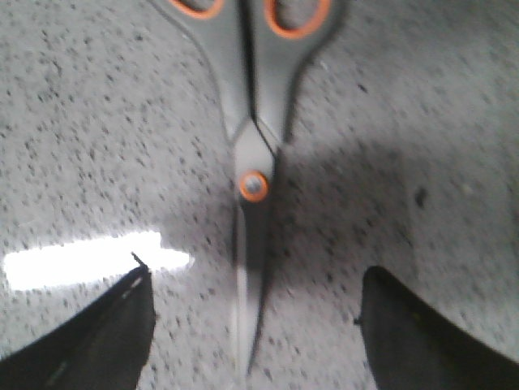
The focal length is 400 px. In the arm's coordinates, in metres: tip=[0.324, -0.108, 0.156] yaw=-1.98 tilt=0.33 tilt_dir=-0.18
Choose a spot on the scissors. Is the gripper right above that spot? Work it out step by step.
Scissors: at (256, 56)
Where the gripper would land: (272, 259)
Gap right in the image ≈ -0.003 m
Gap up in the image ≈ 0.079 m
Image right, in the arm's axes = (cos(yaw), sin(yaw)) = (cos(-1.98), sin(-1.98)) = (-0.398, -0.917)
Image up, in the arm's axes = (-sin(yaw), cos(yaw)) = (0.917, -0.398)
Move = gap right × image right + gap up × image up = -0.003 × (-0.398, -0.917) + 0.079 × (0.917, -0.398) = (0.074, -0.029) m
Goal = tip + move = (0.324, -0.108) + (0.074, -0.029) = (0.398, -0.137) m
Distance to move = √(0.074² + (-0.029)²) = 0.079 m
Lined up (within 0.02 m)? 0.079 ≥ 0.02, so no
